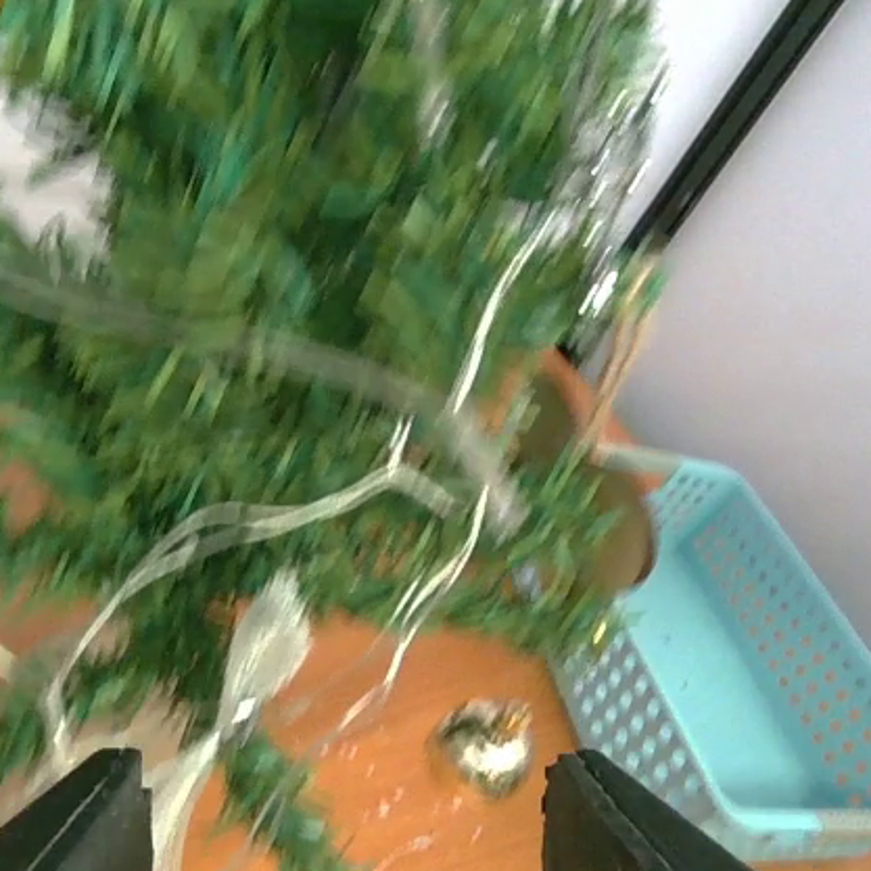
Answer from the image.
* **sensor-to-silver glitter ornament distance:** 11.4 in.
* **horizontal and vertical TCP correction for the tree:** 0.1 in left and 2.5 in up.
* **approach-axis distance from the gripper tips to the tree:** 4.0 in.
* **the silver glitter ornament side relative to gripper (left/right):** Right.
